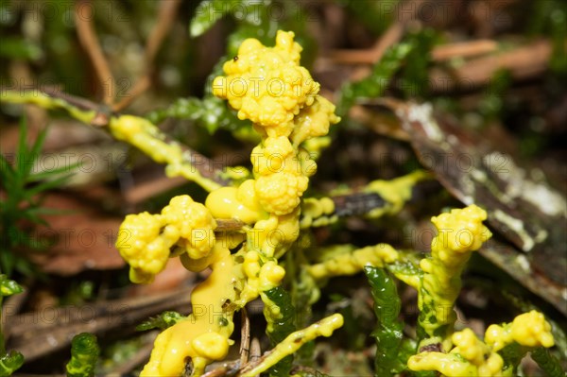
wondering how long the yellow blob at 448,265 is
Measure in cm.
In the real world, the longest dimension of the yellow blob at 448,265 is about 1.0 centimeters.

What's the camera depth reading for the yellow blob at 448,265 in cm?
From the viewpoint of this photo, the yellow blob at 448,265 is 7.1 centimeters away.

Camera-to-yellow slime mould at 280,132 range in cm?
The depth at the yellow slime mould at 280,132 is 7.2 centimeters.

